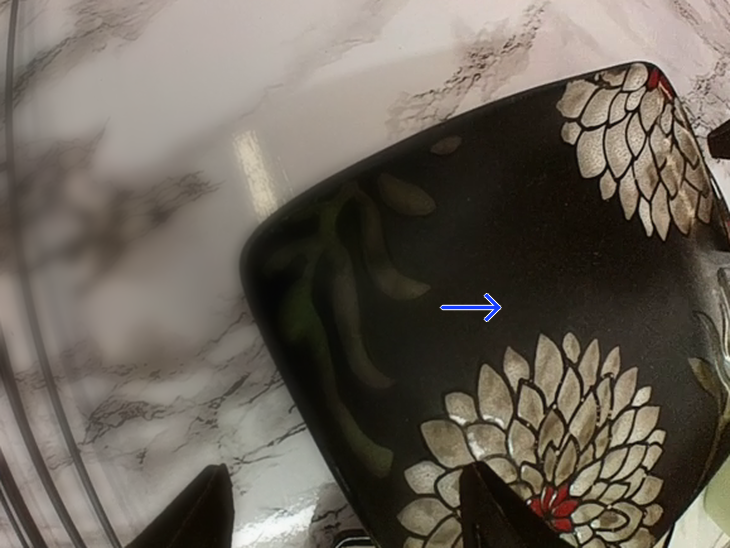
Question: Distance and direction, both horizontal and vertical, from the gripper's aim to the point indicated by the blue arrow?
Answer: Needs 1.8 in right and 0.9 in up to point at the point indicated by the blue arrow.

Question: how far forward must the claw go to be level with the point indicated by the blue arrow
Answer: The point indicated by the blue arrow is 1.8 in ahead.

